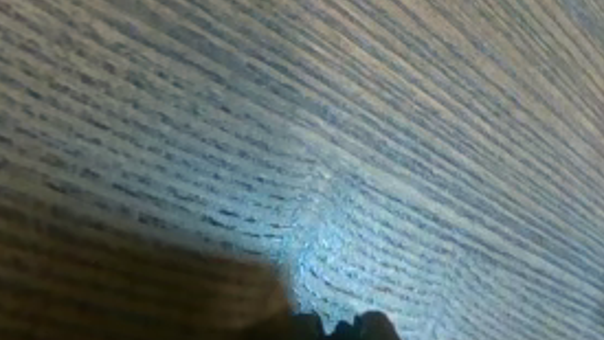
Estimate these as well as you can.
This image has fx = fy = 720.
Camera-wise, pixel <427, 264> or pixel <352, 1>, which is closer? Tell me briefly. It's pixel <352, 1>.
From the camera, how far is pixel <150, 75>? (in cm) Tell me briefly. Around 7.8 cm.
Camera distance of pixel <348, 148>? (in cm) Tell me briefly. Close to 10.0 cm.
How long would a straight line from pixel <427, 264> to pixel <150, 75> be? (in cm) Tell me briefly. Estimated: 5.9 cm.
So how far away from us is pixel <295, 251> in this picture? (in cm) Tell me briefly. I'd say 9.7 cm.
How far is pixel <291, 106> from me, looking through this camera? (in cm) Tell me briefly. Estimated at 9.1 cm.
